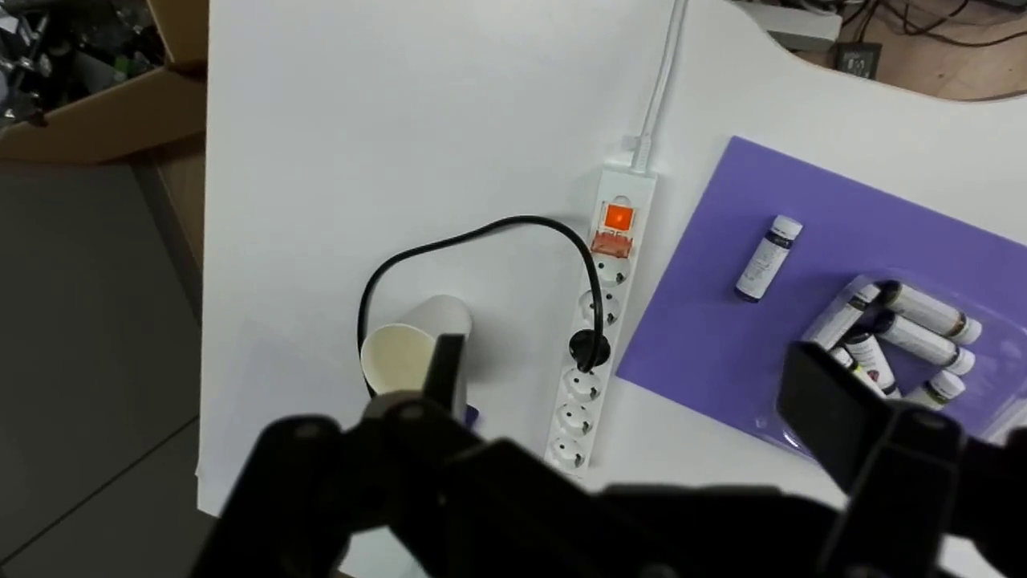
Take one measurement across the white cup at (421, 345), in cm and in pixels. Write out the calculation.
Physical span ≈ 12.2 cm
Edges: (366, 378), (470, 317)
Span in pixels = √((470 - 366)² + (378 - 317)²) = 121 px
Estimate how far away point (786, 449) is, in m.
0.589
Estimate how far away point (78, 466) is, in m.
1.194
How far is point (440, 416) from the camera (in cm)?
11.4
